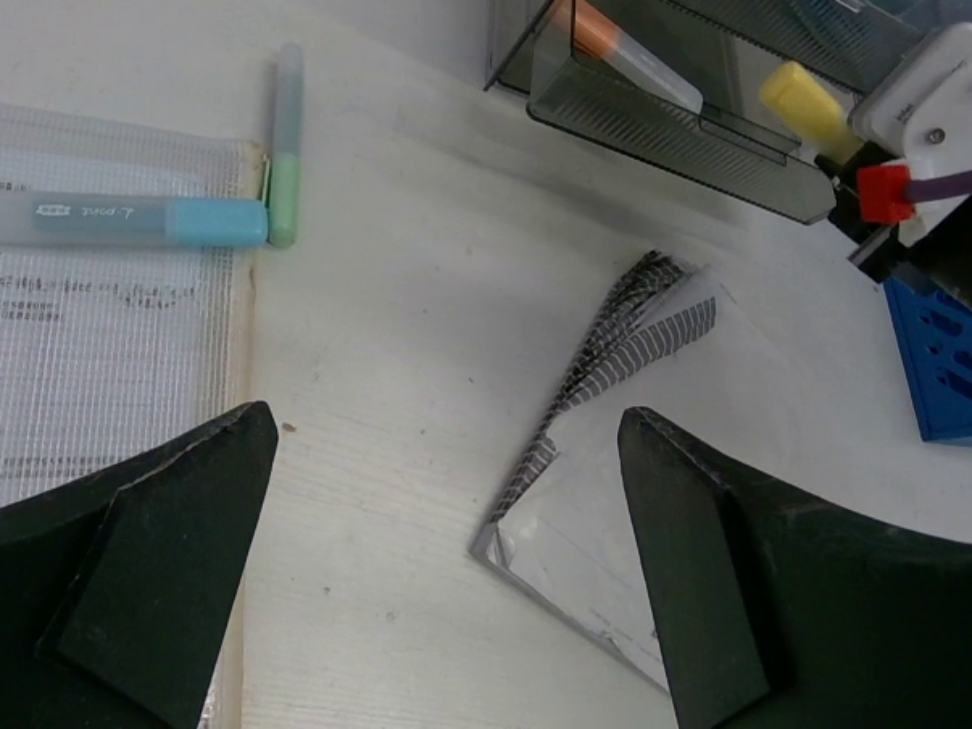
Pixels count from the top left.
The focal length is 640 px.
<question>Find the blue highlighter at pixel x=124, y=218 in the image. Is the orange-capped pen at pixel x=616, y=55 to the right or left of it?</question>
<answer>Right.</answer>
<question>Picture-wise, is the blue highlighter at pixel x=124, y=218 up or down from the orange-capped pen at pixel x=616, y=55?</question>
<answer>Down.</answer>
